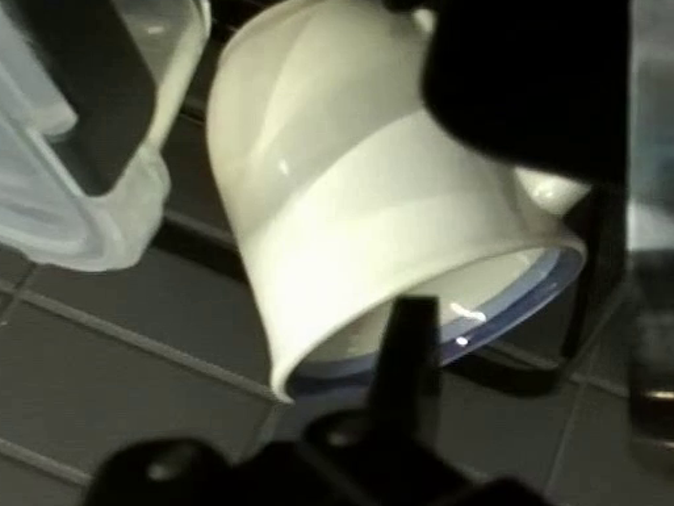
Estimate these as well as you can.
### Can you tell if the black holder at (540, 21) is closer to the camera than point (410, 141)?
yes

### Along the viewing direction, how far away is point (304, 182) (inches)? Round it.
10 in

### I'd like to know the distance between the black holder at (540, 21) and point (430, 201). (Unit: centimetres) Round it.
12 cm

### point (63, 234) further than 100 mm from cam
yes

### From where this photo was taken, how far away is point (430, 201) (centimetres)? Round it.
23 cm

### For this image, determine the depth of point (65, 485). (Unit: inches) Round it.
13 in

